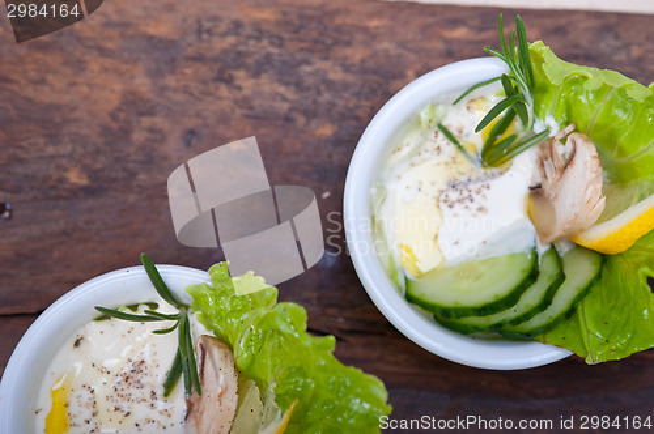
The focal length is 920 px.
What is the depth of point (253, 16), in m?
0.315
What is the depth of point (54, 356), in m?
0.280
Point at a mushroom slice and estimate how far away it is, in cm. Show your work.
Position in the image: (567, 187)
Opposite edges: (557, 239), (574, 126)
Size in pixels = √((574 - 557)² + (239 - 126)²) = 114 px
Physical size ≈ 3.5 cm
Distance = focal length · physical size / size in pixels = 920 · 3.5 / 114 = 28.2 cm
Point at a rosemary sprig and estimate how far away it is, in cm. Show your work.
Position in the image: (510, 101)
Opposite edges: (505, 162), (517, 16)
Size in pixels = √((517 - 505)² + (162 - 16)²) = 146 px
Physical size ≈ 4.5 cm
Distance = focal length · physical size / size in pixels = 920 · 4.5 / 146 = 28.4 cm
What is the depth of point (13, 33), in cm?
31.2
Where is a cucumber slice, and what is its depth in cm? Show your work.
Position in the image: (475, 285)
Opposite edges: (408, 300), (536, 271)
Size in pixels = √((536 - 408)² + (300 - 271)²) = 131 px
Physical size ≈ 4.0 cm
Distance = focal length · physical size / size in pixels = 920 · 4.0 / 131 = 28.1 cm
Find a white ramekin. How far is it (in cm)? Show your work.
Position in the image: (362, 228)
Opposite edges: (394, 97), (454, 361)
Size in pixels = √((454 - 394)² + (361 - 97)²) = 271 px
Physical size ≈ 8.4 cm
Distance = focal length · physical size / size in pixels = 920 · 8.4 / 271 = 28.5 cm
